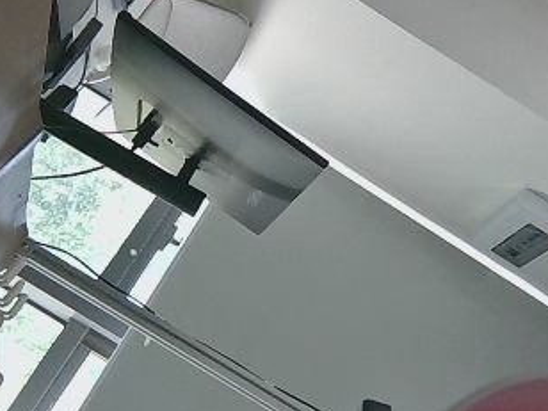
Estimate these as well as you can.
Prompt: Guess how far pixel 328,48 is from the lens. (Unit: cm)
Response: 253.2 centimetres, roughly.

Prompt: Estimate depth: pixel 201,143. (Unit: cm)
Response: I'd say 116.8 centimetres.

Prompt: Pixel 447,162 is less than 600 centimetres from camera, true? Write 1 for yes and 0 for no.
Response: 1

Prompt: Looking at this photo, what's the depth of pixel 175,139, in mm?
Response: I'd say 1227 millimetres.

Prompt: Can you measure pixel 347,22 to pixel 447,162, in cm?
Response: ~59.9 centimetres

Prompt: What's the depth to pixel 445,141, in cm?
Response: The camera is 261.3 centimetres from pixel 445,141.

